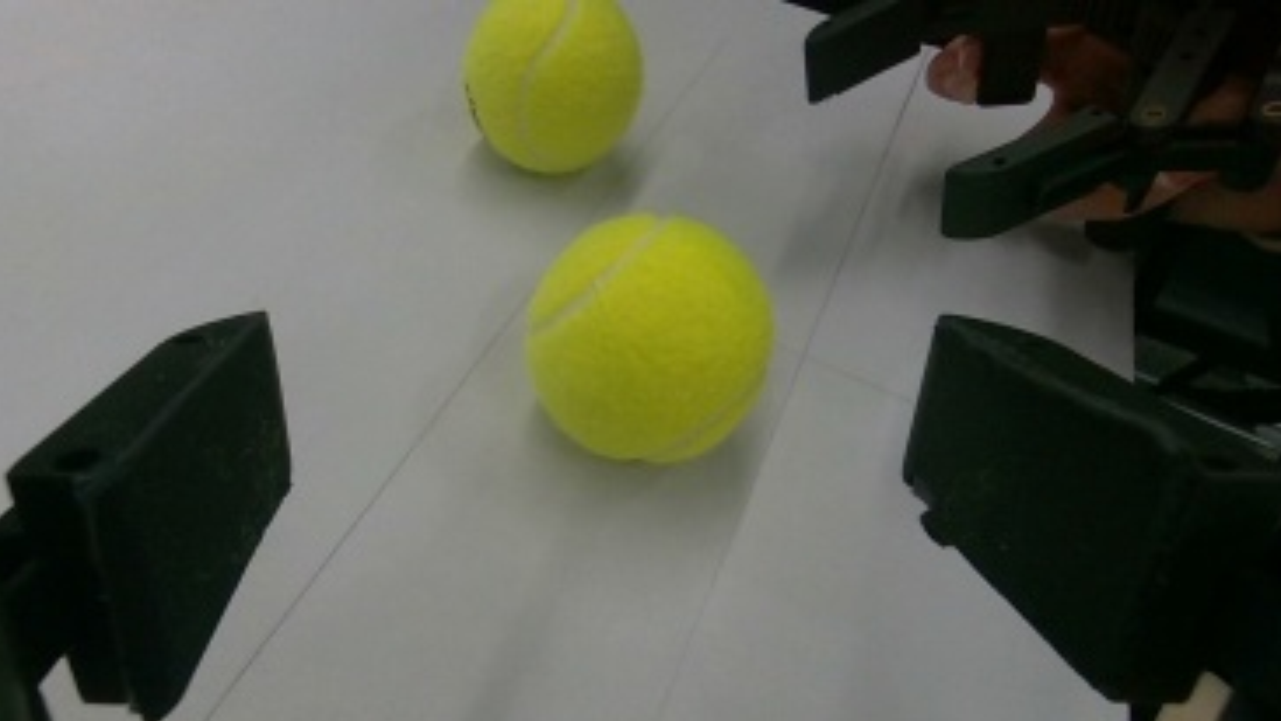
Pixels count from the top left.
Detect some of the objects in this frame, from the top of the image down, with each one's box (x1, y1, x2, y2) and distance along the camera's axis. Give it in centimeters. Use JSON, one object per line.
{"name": "yellow tennis ball", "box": [462, 0, 640, 175], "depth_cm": 25.5}
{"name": "yellow tennis ball", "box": [525, 214, 774, 462], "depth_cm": 17.8}

